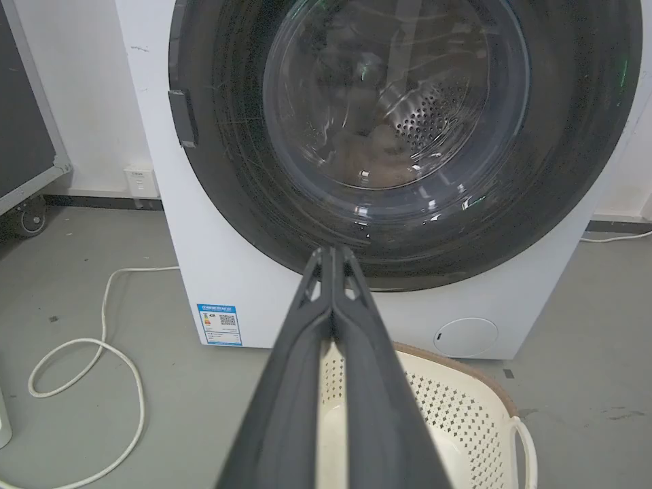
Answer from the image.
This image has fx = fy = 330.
How far is the spot at (605, 284) from me, looking through this camera? Use a full sentence. Relative to the camera, the spot at (605, 284) sits at a depth of 854 millimeters.
Which is farther out, the spot at (81, 354) or the spot at (481, 290)? Use a full sentence. From the camera's viewpoint, the farther of the spot at (81, 354) and the spot at (481, 290) is the spot at (81, 354).
How distant is the spot at (481, 290) from the spot at (81, 354)? Use a full sentence. The real-world distance between the spot at (81, 354) and the spot at (481, 290) is approximately 771 millimeters.
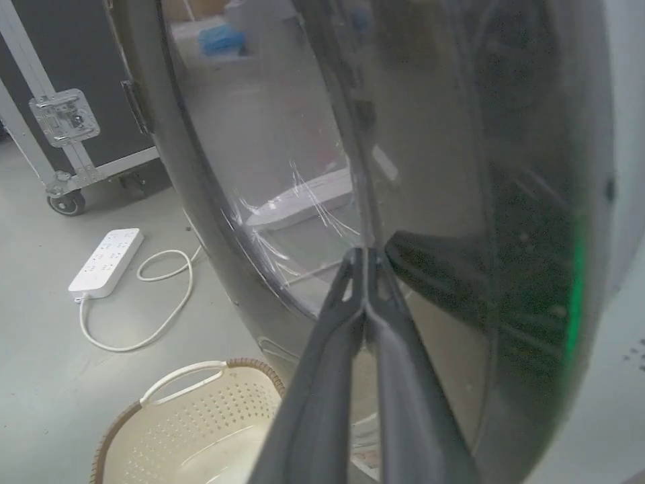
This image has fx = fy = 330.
How far is the spot at (582, 405) from me, looking through this camera? Use a full sentence. Relative to the camera, the spot at (582, 405) sits at a depth of 162 millimeters.
Which is farther out, the spot at (25, 188) or the spot at (224, 446)? Use a full sentence. From the camera's viewpoint, the farther of the spot at (25, 188) and the spot at (224, 446) is the spot at (25, 188).
How distant is the spot at (9, 305) from the spot at (138, 464)? Use a full sentence. The real-world distance between the spot at (138, 464) and the spot at (9, 305) is approximately 668 millimeters.
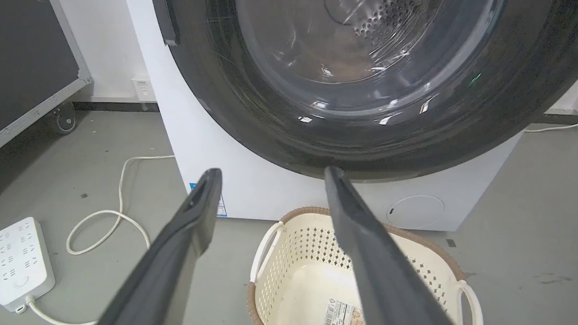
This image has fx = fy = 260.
How far is the white washing machine seen at (257, 186) from me, looking through this camera? Use a full sentence. Relative to the camera, the white washing machine seen at (257, 186) sits at a depth of 546 millimeters.
Which is farther out, the spot at (555, 221) or the washing machine door seen at (363, 149)? Use a full sentence. From the camera's viewpoint, the farther of the spot at (555, 221) and the washing machine door seen at (363, 149) is the spot at (555, 221).
How distant is the washing machine door seen at (363, 149) from the spot at (555, 221)? Use a full sentence. The real-world distance between the spot at (555, 221) and the washing machine door seen at (363, 149) is approximately 633 millimeters.
